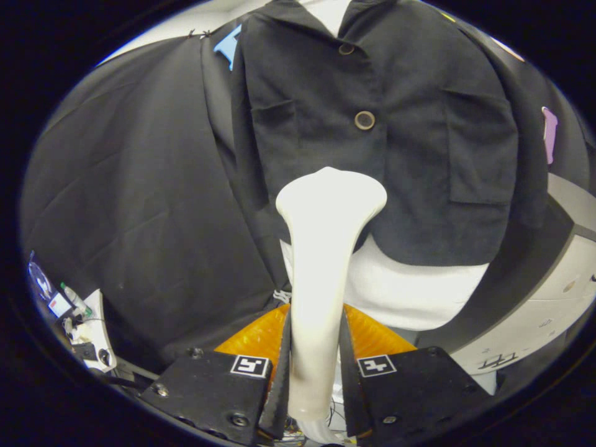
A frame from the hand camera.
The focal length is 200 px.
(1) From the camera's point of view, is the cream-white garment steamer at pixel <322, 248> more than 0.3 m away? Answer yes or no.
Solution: no
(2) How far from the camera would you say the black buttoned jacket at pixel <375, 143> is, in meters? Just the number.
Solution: 0.191
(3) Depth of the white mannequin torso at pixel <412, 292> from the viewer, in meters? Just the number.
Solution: 0.249
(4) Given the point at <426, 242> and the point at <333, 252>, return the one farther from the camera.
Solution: point at <426, 242>
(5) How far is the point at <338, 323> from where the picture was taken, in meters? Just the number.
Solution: 0.109
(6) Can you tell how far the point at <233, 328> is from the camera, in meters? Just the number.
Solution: 1.132
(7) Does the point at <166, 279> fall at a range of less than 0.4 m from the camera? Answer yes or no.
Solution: no
